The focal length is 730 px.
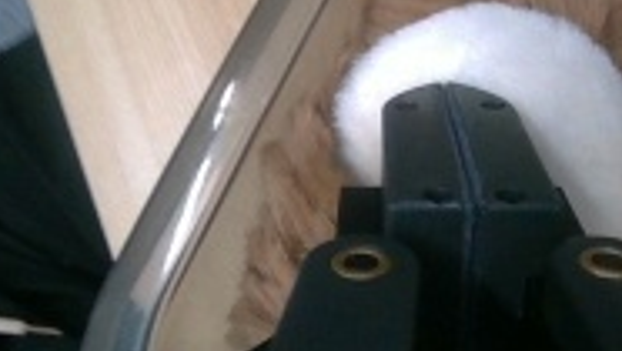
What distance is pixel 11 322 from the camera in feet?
1.016

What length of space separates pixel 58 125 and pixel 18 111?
0.85 inches

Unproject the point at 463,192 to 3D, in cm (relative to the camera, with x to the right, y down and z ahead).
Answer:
(1.7, 0.2, 8.0)

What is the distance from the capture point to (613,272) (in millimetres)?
70

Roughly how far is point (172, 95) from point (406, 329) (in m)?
0.205

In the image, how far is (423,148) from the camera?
0.089 meters

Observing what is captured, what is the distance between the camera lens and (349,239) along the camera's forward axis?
0.253 ft

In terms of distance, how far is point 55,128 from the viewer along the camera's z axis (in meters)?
0.325

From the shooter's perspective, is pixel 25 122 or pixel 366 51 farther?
pixel 25 122

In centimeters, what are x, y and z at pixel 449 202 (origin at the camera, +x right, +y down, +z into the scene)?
(1.5, 0.3, 7.8)

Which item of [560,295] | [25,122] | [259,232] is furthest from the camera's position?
[25,122]

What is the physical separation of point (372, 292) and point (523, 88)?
5.0 centimetres

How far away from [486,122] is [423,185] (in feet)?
0.060

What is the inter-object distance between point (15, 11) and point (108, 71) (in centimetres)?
93.0

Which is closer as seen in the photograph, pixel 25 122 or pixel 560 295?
pixel 560 295

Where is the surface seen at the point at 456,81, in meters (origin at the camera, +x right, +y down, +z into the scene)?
(0.023, -0.015, 0.112)

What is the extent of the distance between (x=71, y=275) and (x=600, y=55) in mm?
255

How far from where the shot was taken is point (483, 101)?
4.00 inches

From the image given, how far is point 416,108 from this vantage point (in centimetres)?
10.0

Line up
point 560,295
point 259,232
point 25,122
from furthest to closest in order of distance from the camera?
point 25,122, point 259,232, point 560,295

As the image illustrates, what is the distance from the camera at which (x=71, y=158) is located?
32.0 cm

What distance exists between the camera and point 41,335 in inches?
12.16
